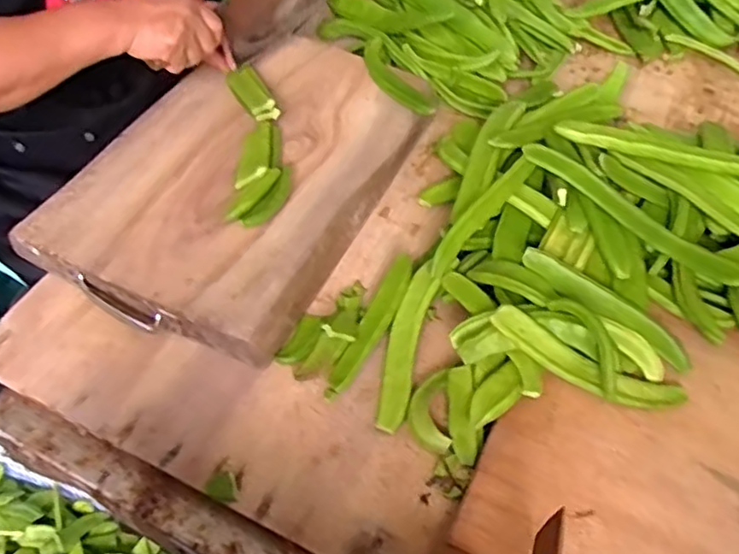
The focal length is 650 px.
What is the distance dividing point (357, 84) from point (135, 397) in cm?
47.1

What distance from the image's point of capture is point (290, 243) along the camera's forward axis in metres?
0.671

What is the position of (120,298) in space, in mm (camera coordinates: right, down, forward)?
(-245, 21, 629)

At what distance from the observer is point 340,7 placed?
2.912 feet

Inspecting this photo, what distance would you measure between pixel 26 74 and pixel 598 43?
30.76 inches

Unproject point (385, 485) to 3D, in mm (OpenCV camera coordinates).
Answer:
(14, 180, 563)

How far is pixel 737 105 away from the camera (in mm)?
903

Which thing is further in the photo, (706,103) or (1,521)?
(1,521)

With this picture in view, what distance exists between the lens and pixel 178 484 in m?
0.581

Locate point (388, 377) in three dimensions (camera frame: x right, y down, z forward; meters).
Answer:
(0.017, 0.095, 0.616)

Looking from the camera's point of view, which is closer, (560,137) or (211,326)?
(211,326)

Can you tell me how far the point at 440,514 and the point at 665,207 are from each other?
410mm

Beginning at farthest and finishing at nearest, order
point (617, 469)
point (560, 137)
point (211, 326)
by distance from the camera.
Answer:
1. point (560, 137)
2. point (211, 326)
3. point (617, 469)

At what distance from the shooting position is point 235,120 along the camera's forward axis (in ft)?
2.542

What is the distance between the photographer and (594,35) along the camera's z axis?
3.199 ft

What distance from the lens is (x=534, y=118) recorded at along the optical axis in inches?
30.71

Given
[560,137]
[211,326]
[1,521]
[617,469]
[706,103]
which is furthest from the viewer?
[1,521]

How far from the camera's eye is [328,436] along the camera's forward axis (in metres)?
0.591

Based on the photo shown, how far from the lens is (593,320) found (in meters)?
0.585

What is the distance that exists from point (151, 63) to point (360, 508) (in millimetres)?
511

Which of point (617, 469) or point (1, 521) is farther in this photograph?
point (1, 521)

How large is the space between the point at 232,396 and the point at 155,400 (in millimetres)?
71

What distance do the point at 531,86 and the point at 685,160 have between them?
298 mm
